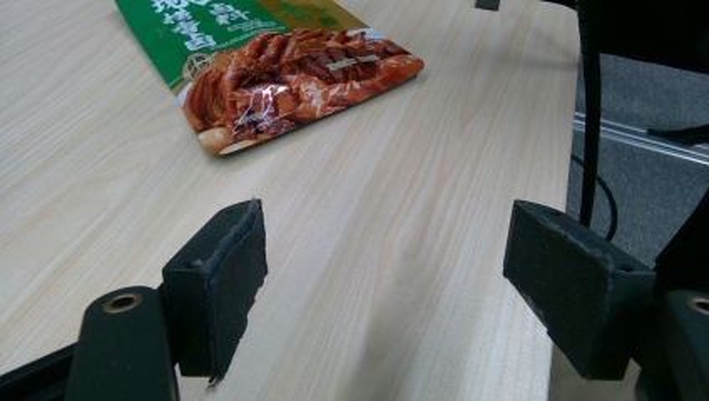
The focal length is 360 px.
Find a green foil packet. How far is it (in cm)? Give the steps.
Pixel: (266, 62)
Edge pixels: (164, 77), (412, 77)
Size in pixels = 412 − 164 = 248 px
Actual size ≈ 17.5 cm
Depth = focal length × actual size / size in pixels = 360 × 17.5 / 248 = 25.4 cm
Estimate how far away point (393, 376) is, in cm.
14.7
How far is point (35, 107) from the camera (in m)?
0.242
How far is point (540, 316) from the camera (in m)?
0.086
